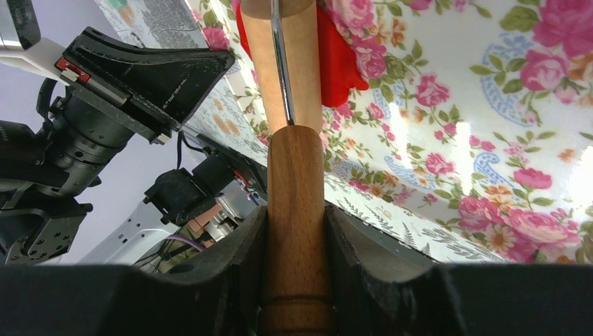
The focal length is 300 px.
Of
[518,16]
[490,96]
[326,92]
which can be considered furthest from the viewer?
[326,92]

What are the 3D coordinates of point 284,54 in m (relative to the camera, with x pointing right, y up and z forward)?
(-0.008, 0.062, 0.162)

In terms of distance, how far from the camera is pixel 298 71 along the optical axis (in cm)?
18.1

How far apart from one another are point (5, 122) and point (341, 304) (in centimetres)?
29.1

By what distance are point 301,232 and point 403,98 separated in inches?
4.21

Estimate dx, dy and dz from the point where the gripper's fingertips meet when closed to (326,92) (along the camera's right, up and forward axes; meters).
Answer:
(0.020, 0.075, 0.066)

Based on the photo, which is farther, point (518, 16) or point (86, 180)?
point (86, 180)

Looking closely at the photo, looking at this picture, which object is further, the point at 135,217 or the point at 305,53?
the point at 135,217

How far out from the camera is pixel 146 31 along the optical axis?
1.394ft

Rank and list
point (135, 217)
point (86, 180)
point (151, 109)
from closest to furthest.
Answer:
point (151, 109)
point (86, 180)
point (135, 217)

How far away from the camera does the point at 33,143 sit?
246 millimetres

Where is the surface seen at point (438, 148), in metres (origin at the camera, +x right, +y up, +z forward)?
(0.084, 0.014, 0.183)

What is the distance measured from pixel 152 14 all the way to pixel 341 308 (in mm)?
414

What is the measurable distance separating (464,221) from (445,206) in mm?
16

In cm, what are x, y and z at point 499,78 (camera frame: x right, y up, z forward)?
(8.7, 4.1, 13.1)

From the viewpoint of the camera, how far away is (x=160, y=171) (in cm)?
80.9

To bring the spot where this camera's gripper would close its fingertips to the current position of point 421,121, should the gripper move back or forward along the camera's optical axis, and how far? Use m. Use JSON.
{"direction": "forward", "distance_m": 0.029}

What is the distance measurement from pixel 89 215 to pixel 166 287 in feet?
2.760

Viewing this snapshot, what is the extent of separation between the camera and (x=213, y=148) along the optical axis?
57.4cm

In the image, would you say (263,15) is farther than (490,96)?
Yes

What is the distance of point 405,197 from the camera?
0.231 meters

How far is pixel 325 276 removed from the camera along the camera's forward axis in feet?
0.354

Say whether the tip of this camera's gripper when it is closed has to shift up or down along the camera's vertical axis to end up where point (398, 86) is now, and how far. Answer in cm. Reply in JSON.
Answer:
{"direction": "up", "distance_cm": 6.7}

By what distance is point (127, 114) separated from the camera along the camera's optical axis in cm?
25.1

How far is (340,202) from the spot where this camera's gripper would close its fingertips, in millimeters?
204

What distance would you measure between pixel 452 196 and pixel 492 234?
0.033 meters

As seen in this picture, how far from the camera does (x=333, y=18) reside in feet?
0.566
